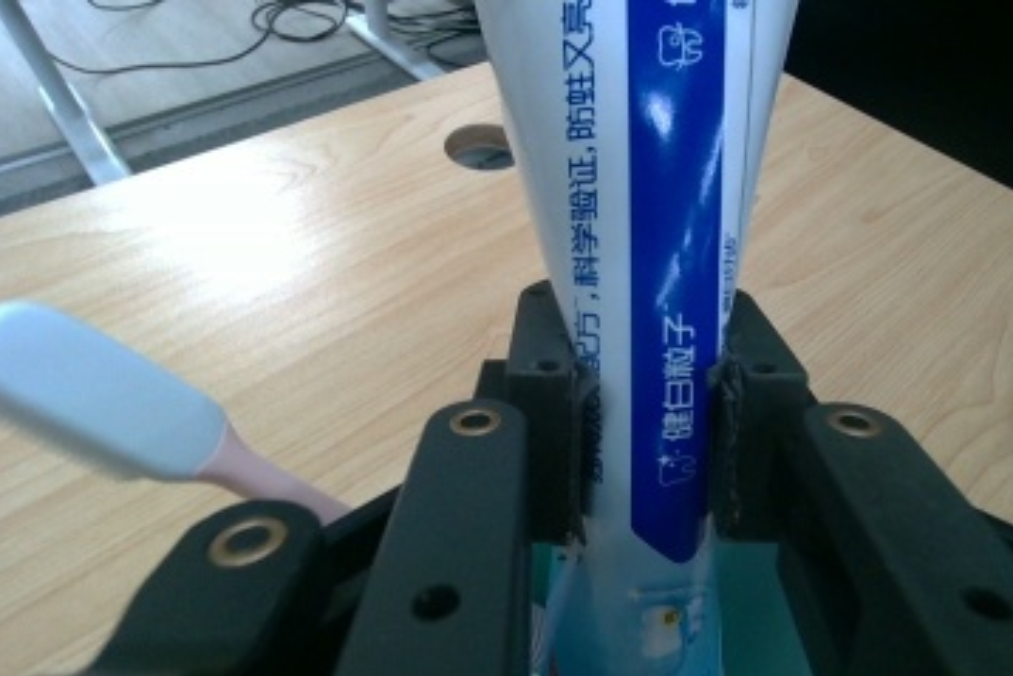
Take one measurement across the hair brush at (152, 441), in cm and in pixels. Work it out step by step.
Real size ≈ 1.3 cm
Edges: (134, 476), (185, 382)
Apparent size = sqrt((185 - 134)^2 + (476 - 382)^2) = 107 px
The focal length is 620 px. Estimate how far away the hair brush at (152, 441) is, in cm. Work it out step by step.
Depth = focal length * real size / apparent size = 620 * 1.3 / 107 = 7.5 cm
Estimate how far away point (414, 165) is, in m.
0.35
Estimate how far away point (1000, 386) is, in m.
0.29
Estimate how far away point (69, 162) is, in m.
1.20
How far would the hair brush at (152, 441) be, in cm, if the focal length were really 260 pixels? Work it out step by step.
Depth = focal length * real size / apparent size = 260 * 1.3 / 107 = 3.2 cm
